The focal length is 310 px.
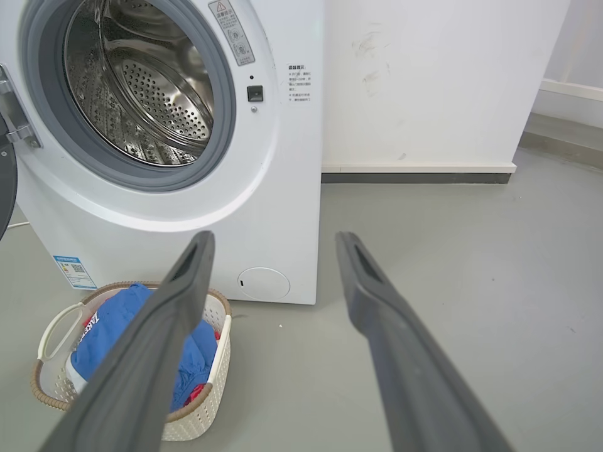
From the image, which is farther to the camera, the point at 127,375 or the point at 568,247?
the point at 568,247

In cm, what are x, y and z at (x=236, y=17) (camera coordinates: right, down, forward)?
(-8.4, -26.9, 38.7)

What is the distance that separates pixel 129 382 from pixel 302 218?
19.80 inches

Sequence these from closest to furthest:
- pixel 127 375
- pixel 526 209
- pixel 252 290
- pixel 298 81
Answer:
pixel 127 375
pixel 298 81
pixel 252 290
pixel 526 209

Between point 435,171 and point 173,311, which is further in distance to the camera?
point 435,171

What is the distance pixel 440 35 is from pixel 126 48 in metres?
0.857

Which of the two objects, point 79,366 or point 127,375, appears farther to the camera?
point 79,366

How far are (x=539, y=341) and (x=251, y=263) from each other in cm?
62.2

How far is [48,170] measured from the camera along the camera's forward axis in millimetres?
537

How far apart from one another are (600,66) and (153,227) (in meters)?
1.840

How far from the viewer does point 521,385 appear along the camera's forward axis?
2.005 feet

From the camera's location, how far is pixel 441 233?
37.97 inches

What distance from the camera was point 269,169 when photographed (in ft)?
1.633

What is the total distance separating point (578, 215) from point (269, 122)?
3.540 feet

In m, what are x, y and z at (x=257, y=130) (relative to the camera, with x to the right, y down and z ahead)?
(-0.070, -0.149, 0.479)

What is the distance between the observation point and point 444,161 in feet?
3.725

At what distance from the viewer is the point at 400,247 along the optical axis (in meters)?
0.920

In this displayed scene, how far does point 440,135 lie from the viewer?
3.536 ft

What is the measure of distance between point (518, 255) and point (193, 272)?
1012mm

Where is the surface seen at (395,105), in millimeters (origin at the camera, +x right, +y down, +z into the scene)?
(295, -386, 1016)

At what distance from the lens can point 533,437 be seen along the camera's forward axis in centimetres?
54.0

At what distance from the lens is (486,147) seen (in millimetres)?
1105

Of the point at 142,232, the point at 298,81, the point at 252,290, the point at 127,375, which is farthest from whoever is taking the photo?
the point at 252,290
